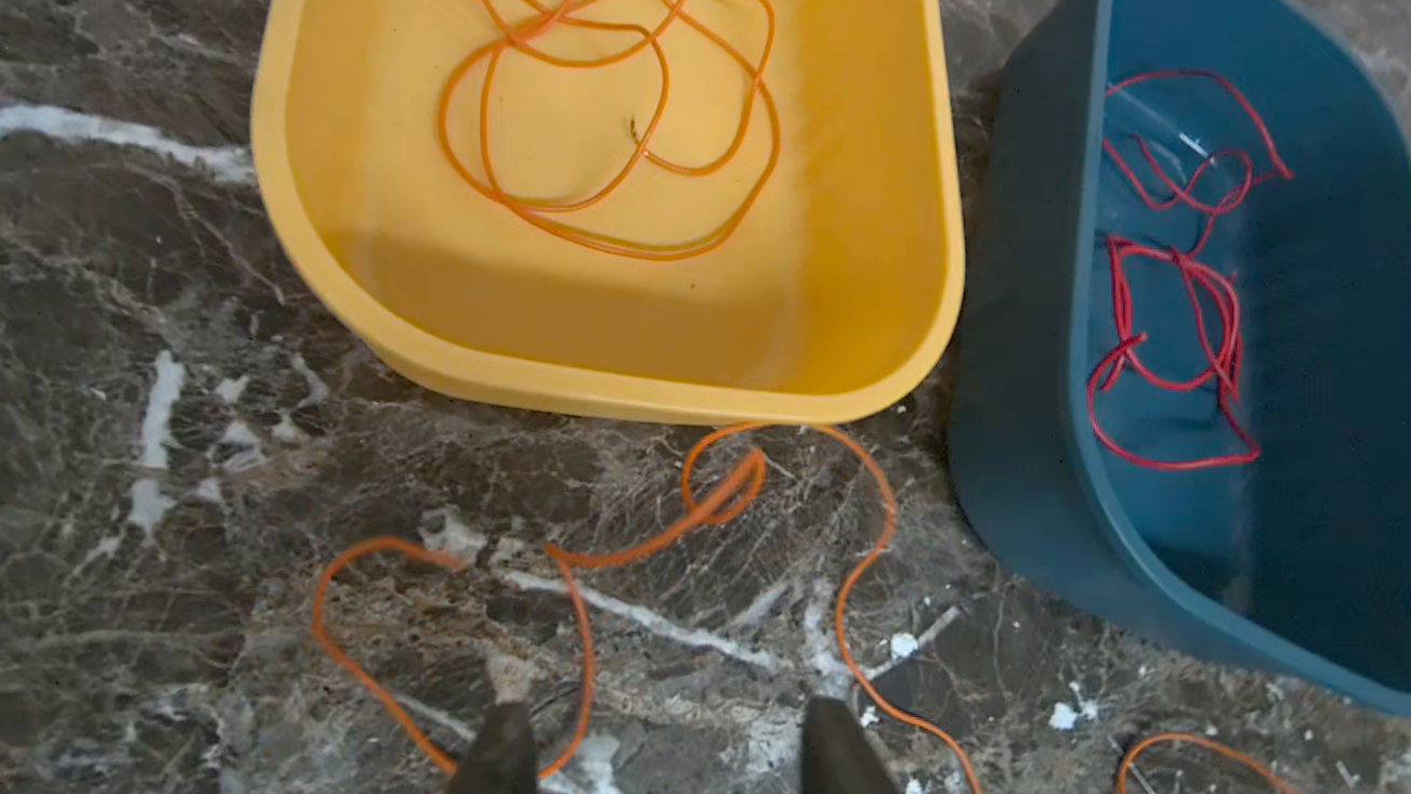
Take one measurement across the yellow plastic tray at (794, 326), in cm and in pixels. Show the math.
Real span ≈ 16.8 cm
Edge pixels: (262, 53), (941, 53)
Apparent span = 941 - 262 = 679 px
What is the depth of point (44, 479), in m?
0.161
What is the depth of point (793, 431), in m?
0.230
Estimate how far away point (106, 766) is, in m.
0.152
